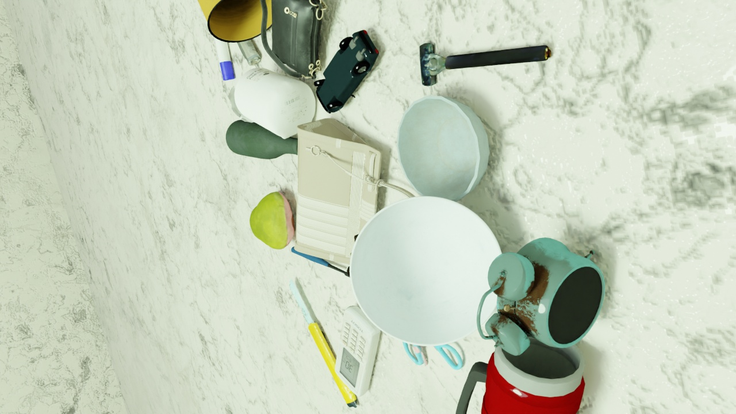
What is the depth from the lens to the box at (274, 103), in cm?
72.5
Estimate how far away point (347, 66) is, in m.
0.599
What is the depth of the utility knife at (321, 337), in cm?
83.7
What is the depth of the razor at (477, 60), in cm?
48.4
